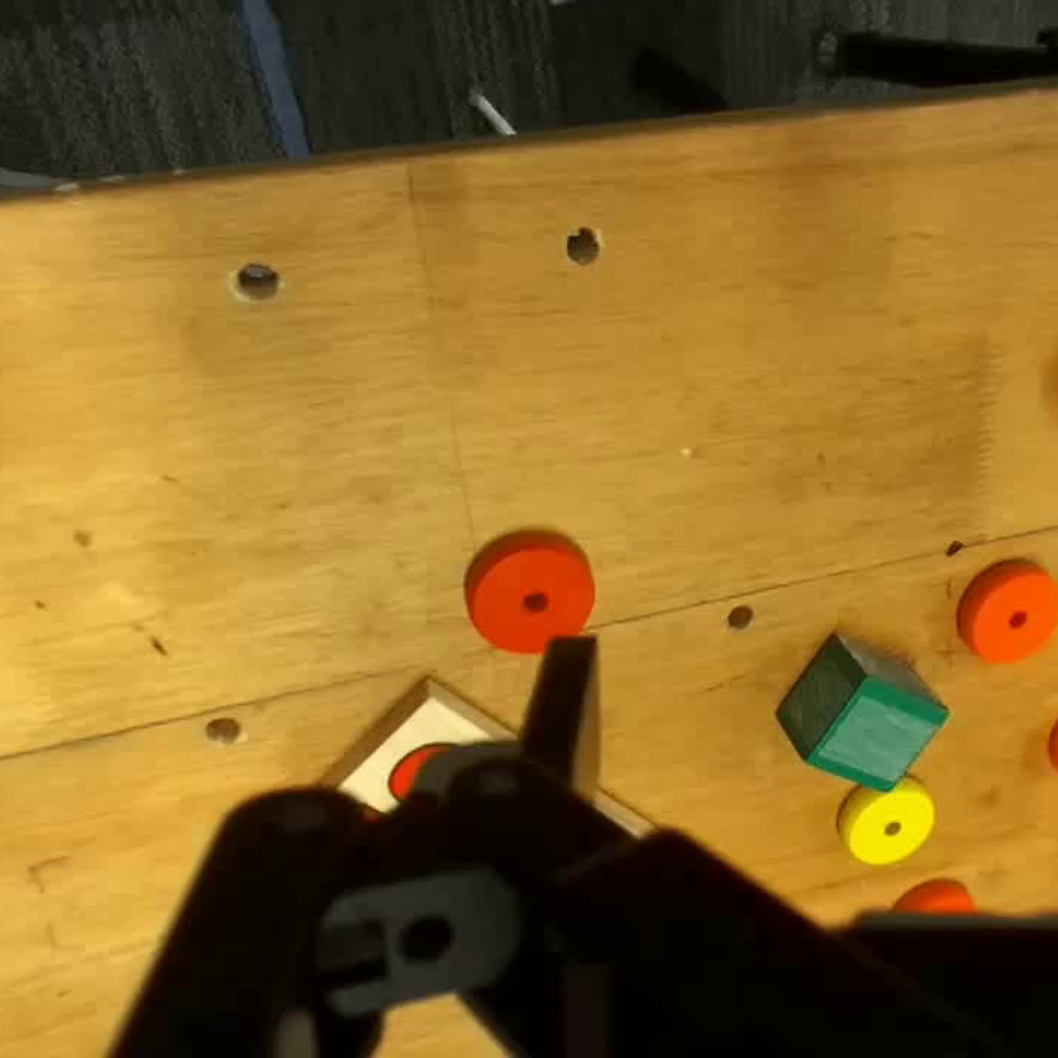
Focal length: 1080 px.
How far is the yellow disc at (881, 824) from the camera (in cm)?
43.0
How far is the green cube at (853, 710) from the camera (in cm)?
36.5
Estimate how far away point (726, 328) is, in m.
0.304
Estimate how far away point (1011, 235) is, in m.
0.318
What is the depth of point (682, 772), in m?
0.375
